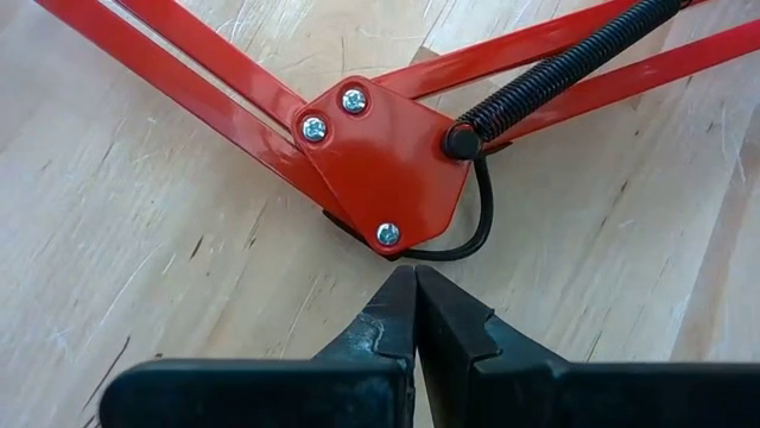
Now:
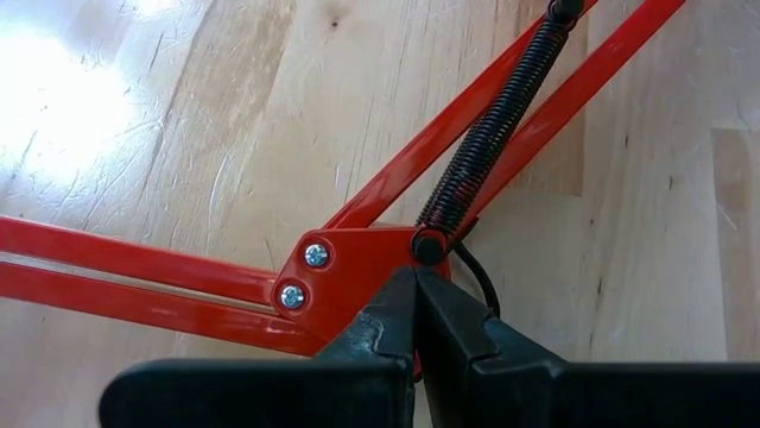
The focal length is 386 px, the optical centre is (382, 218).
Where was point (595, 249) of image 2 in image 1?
[631, 155]
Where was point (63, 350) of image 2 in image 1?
[100, 66]
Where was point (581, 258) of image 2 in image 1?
[617, 158]
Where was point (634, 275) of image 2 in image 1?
[655, 187]
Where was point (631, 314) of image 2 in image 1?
[641, 215]
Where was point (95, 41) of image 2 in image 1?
out of view
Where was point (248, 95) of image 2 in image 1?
out of view
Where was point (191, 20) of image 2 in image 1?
out of view
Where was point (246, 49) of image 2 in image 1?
out of view
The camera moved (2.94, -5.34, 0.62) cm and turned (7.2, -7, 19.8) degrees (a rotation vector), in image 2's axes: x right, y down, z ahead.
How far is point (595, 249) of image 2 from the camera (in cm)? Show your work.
In image 1: (631, 155)
Lens distortion: small
Without the rotation = (631, 155) rotated by (-7.2, 7, -19.8) degrees = (663, 107)
Disparity in y = 107 - 249 = -142 px
Pixels from centre = 107 - 218 = -111 px
Depth = (focal length * move down - pixels from centre * move ahead) / disparity = (386 * (-5.34) - (-111) * 0.62) / (-142) = (-2061.24 - (-68.82)) / (-142) = -1992.42 / (-142) = 14.0 cm
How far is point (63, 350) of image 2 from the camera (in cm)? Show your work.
In image 1: (100, 66)
Lens distortion: small
Without the rotation = (100, 66) rotated by (-7.2, 7, -19.8) degrees = (149, 213)
Disparity in y = 213 - 350 = -137 px
Pixels from centre = 213 - 218 = -5 px
Depth = (focal length * move down - pixels from centre * move ahead) / disparity = (386 * (-5.34) - (-5) * 0.62) / (-137) = (-2061.24 - (-3.1)) / (-137) = -2058.14 / (-137) = 15.0 cm
